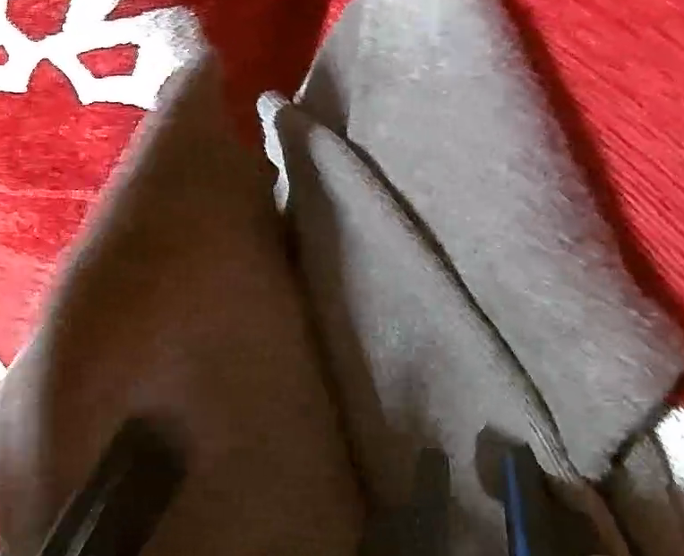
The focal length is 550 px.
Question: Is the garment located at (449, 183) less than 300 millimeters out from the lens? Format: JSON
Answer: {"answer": true}

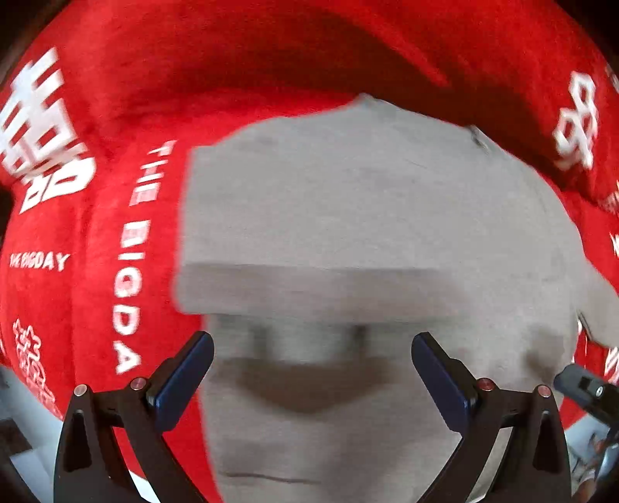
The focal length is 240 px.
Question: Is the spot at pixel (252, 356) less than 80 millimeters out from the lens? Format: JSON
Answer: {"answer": false}

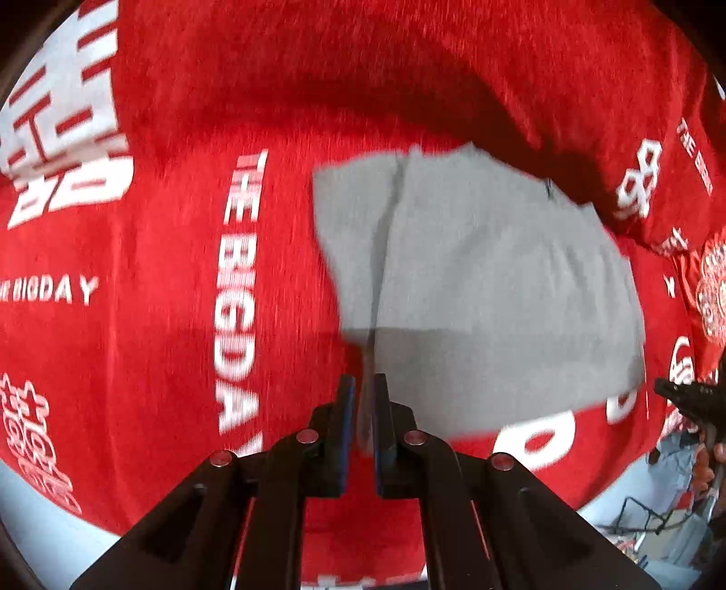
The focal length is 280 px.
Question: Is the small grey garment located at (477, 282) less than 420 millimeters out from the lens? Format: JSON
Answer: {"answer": true}

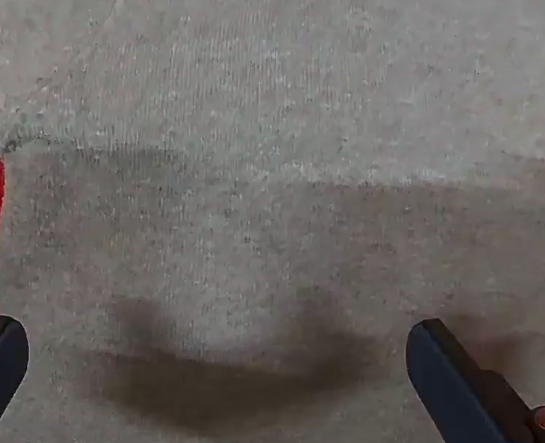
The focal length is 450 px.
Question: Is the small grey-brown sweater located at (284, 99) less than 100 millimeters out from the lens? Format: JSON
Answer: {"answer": false}

